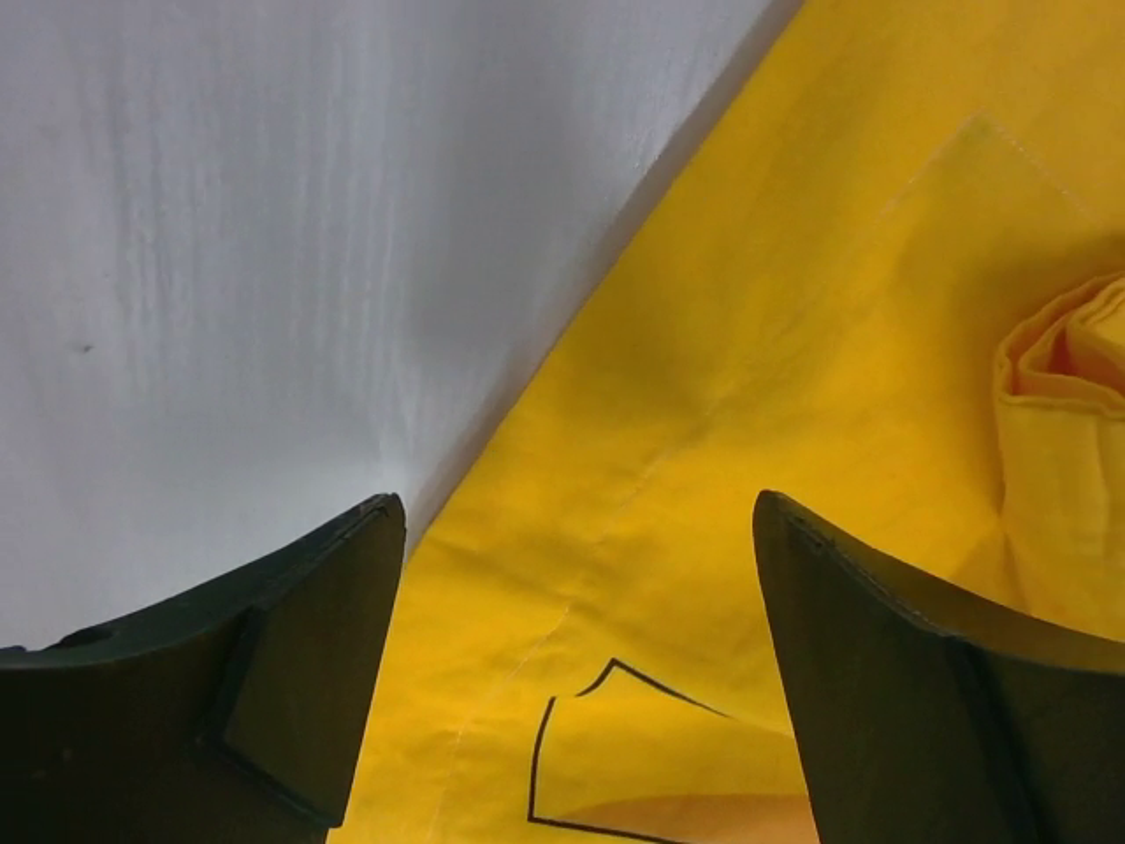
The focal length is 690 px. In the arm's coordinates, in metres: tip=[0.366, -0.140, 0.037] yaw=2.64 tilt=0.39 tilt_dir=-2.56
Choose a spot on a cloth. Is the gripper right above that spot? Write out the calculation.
Cloth: at (791, 352)
Spot straight below the gripper: (562, 467)
Offset right in the image ≈ 0.053 m
Offset up in the image ≈ 0.026 m
Image right, in the arm's axes = (cos(yaw), sin(yaw)) = (cos(2.64), sin(2.64)) = (-0.877, 0.481)
Image up, in the arm's axes = (-sin(yaw), cos(yaw)) = (-0.481, -0.877)
Move = offset right · image right + offset up · image up = 0.053 · (-0.877, 0.481) + 0.026 · (-0.481, -0.877) = (-0.059, 0.003) m
Goal = tip + move = (0.366, -0.140) + (-0.059, 0.003) = (0.307, -0.137) m
Distance to move = √((-0.059)² + 0.003²) = 0.059 m
Lined up (within 0.02 m)? 0.059 ≥ 0.02, so no
